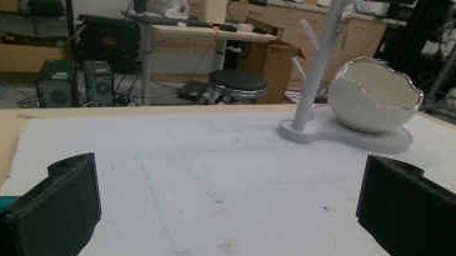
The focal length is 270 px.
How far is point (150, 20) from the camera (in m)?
1.429
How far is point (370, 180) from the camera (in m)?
0.089
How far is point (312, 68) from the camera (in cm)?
38.3
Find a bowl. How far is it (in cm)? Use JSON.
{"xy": [364, 113], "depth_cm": 41.7}
